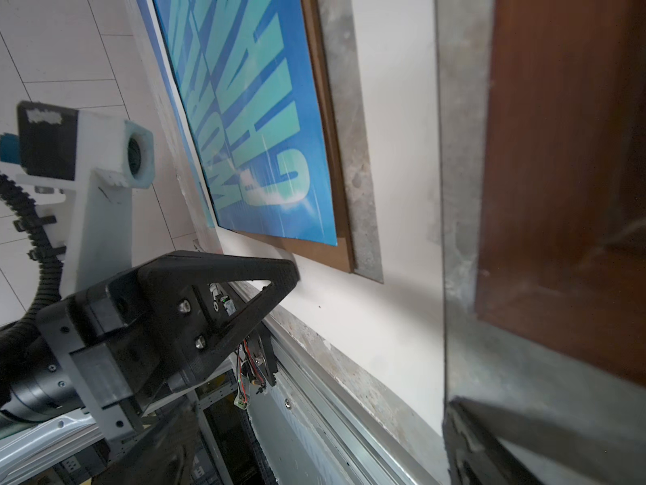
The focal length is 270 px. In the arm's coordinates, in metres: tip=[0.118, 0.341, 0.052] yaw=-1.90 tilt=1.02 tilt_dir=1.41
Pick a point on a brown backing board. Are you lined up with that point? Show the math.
Brown backing board: pixel (335, 256)
Where the gripper would land if lowered vertically: (396, 363)
Offset right in the picture: about -0.040 m
Offset up in the picture: about 0.028 m
Picture right, in the arm's axes = (cos(yaw), sin(yaw)) = (cos(-1.90), sin(-1.90)) = (-0.323, -0.946)
Picture up, in the arm's axes = (-sin(yaw), cos(yaw)) = (0.946, -0.323)
Move = offset right * picture right + offset up * picture up = -0.040 * (-0.323, -0.946) + 0.028 * (0.946, -0.323) = (0.039, 0.029) m
New position = tip + move = (0.118, 0.341) + (0.039, 0.029) = (0.157, 0.370) m
Distance to move = sqrt(0.039^2 + 0.029^2) = 0.049 m
Lined up (within 0.02 m)? 0.049 >= 0.02, so no
